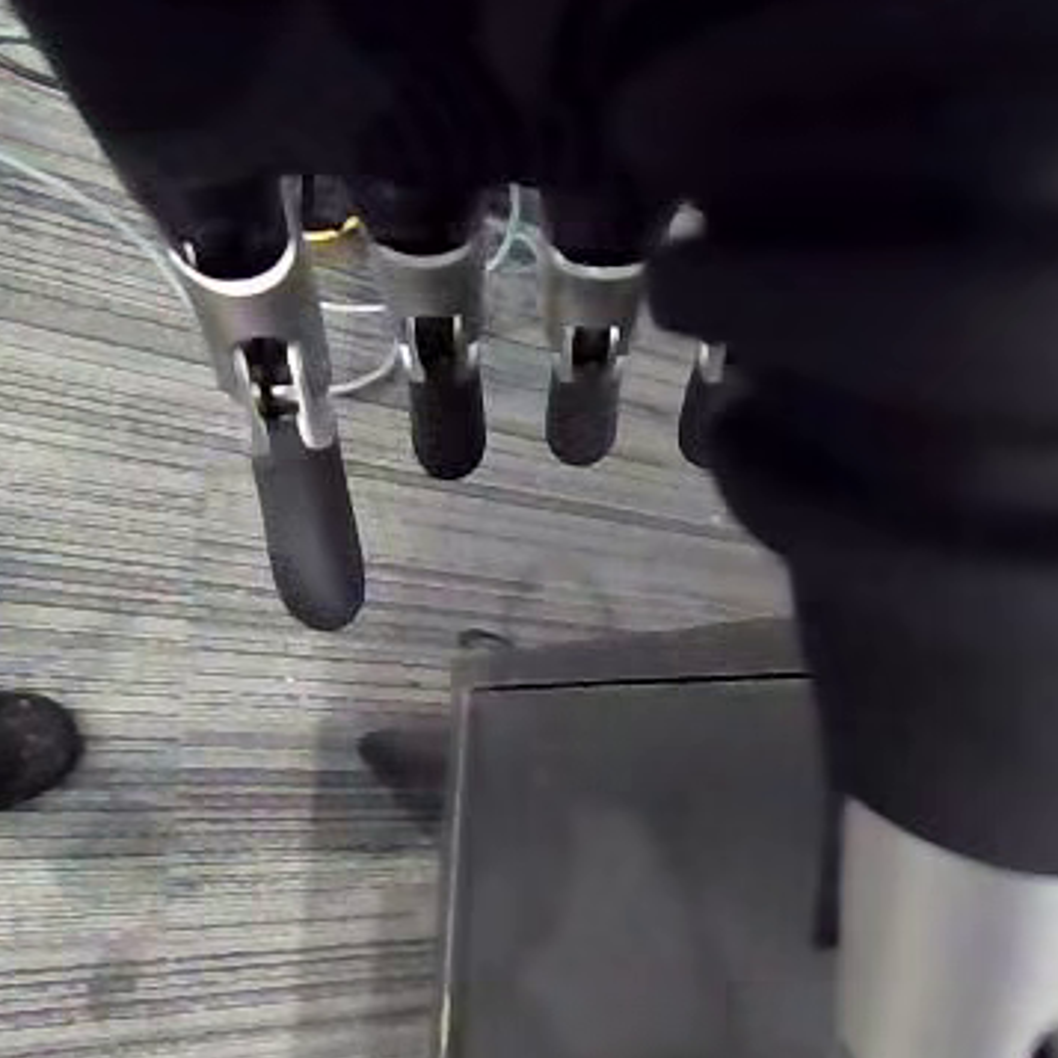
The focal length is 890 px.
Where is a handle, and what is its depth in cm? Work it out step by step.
Pixel: (315, 555)
Edges: (263, 534), (354, 516)
Span in the image = √((354 − 263)² + (534 − 516)²) = 93 px
True span ≈ 1.5 cm
Depth = focal length × true span ÷ span in the image = 890 × 1.5 ÷ 93 = 14.4 cm
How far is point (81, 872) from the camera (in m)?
0.546
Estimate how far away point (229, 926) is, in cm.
57.4
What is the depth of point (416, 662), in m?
0.643
